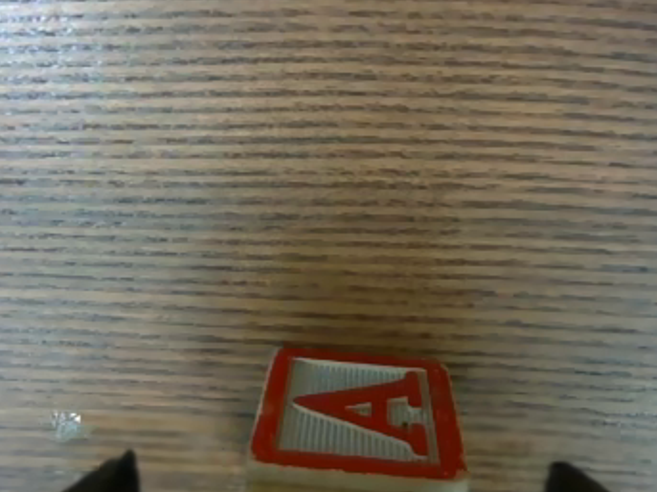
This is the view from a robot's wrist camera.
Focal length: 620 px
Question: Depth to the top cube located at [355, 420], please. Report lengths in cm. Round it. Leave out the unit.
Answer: 9

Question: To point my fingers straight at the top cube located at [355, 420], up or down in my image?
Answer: up

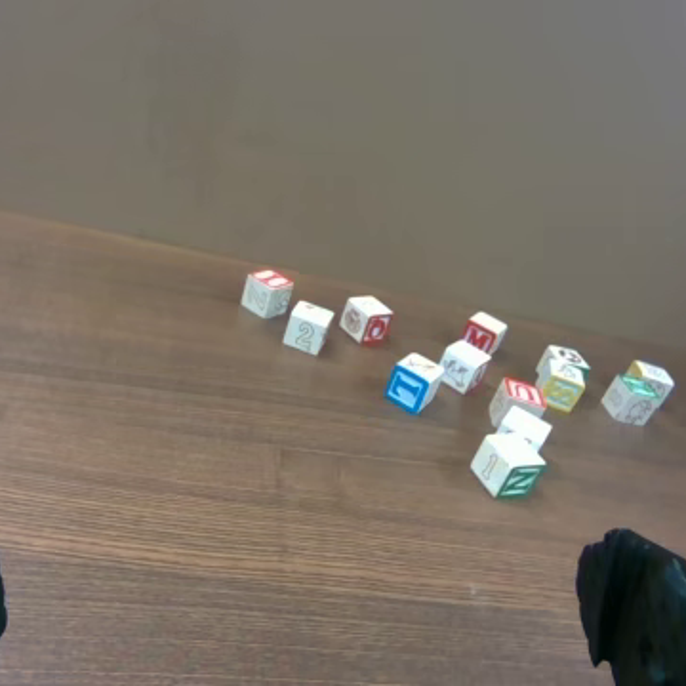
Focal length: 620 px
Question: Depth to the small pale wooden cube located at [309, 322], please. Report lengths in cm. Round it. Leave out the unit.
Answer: 49

